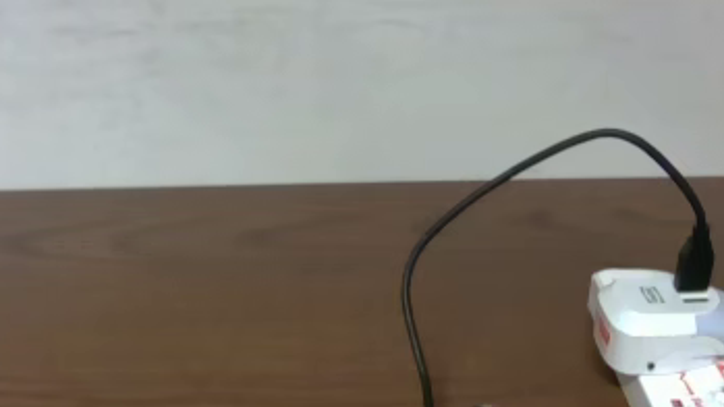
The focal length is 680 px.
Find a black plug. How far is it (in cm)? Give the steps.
Position in the image: (695, 266)
Edges: (693, 229), (693, 291)
Span in pixels = 291 - 229 = 62 px
Actual span: about 3.2 cm
Distance = focal length * actual span / span in pixels = 680 * 3.2 / 62 = 35.1 cm
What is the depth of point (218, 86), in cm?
57.1
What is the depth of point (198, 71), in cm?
56.5
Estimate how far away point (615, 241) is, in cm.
51.1
